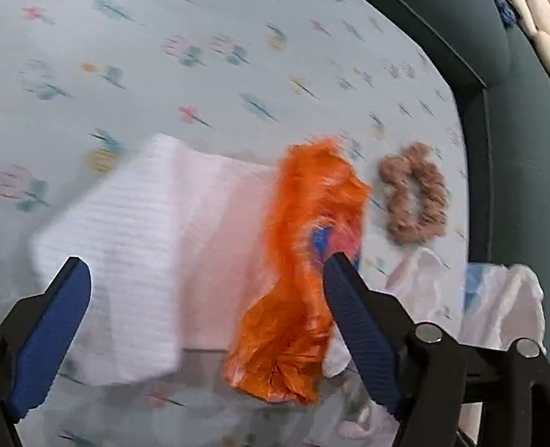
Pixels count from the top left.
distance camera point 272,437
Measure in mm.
182 mm.
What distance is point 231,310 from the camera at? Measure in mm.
178 mm.
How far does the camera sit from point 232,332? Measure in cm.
17.8 cm.
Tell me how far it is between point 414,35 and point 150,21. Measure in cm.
70.2 cm.
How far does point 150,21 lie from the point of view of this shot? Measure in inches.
6.8 in.
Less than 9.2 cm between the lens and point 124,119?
Nope.
